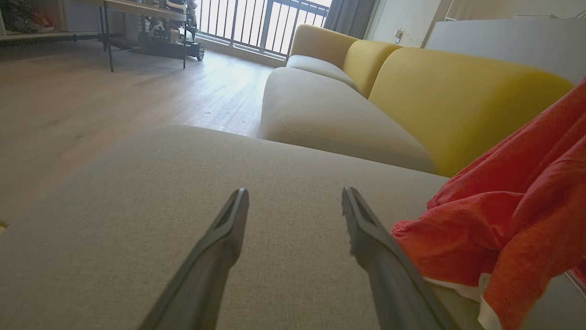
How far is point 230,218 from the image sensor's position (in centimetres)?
8.6

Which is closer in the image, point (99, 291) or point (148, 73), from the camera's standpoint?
point (99, 291)

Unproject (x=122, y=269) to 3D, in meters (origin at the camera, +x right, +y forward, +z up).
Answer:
(-0.147, 0.197, -0.090)

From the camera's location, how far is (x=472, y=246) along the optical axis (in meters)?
0.233

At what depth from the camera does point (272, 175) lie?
0.365 meters

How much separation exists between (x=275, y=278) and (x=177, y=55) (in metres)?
2.951

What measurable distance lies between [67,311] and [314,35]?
3089 mm

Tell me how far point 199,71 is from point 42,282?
2.596 meters

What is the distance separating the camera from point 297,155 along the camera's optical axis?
453 millimetres

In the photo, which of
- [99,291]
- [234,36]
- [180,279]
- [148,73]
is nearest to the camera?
[180,279]

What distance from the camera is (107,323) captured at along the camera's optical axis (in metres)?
0.162

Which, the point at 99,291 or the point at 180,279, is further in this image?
the point at 99,291

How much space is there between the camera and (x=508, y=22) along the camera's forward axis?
1067mm

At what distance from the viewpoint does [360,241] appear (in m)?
0.082

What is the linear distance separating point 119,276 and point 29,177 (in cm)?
88.1

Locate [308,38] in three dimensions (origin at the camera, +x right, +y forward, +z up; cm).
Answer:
(17.8, 279.6, 146.6)

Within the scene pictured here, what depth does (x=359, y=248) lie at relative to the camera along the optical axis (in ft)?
0.269
